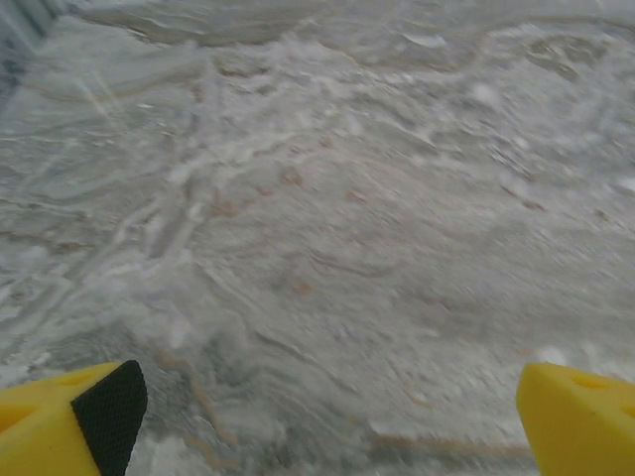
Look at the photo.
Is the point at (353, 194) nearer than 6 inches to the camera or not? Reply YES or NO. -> NO.
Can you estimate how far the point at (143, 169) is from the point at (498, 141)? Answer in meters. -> My estimate is 0.228 meters.
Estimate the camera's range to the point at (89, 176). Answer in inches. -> About 10.3 inches from the camera.
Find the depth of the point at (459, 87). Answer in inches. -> Its depth is about 10.3 inches.
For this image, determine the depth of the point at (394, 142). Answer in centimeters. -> About 24.4 centimeters from the camera.
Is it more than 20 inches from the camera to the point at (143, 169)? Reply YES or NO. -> NO.
